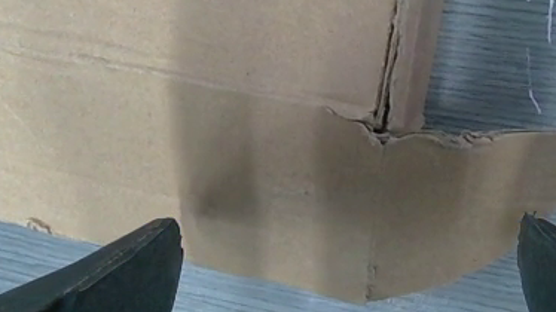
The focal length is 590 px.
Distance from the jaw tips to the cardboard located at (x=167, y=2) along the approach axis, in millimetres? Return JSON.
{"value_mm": 33}
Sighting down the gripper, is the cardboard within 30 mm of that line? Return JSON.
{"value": false}
